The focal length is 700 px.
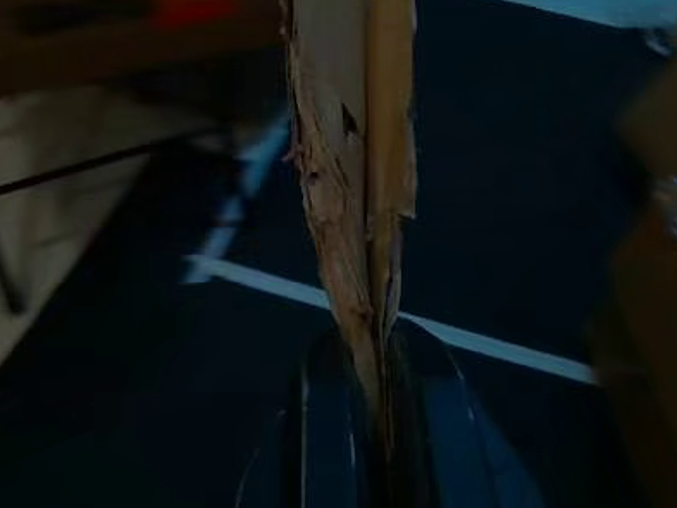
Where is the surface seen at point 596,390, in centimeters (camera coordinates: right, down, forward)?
(37.8, 20.0, 104.8)

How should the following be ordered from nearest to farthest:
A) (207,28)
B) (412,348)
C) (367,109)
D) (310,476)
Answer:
(310,476), (412,348), (367,109), (207,28)

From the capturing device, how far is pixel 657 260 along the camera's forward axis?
88.3 centimetres

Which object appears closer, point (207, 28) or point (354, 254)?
point (354, 254)

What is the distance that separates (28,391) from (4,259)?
0.254 meters

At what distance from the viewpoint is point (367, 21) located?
121 millimetres

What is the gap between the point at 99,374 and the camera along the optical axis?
94.2cm

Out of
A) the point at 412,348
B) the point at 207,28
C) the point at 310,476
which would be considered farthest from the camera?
the point at 207,28

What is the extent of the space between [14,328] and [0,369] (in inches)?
2.86

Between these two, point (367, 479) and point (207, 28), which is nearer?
point (367, 479)

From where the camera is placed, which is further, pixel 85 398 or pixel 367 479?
pixel 85 398

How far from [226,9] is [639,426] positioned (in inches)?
29.40

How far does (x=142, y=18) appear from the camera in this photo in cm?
77.6

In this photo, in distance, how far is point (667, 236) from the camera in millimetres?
866

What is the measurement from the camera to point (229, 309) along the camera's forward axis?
1.050 meters

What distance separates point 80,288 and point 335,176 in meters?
1.015

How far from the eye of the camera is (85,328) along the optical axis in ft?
3.251

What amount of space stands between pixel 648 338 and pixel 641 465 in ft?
0.575

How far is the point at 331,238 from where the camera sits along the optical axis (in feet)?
0.324

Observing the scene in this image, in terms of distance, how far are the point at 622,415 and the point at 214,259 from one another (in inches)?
25.21

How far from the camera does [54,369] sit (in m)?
0.941

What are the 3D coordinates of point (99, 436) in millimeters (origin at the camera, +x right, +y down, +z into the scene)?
(-303, 231, 882)

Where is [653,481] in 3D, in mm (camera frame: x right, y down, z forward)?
(400, 289, 909)
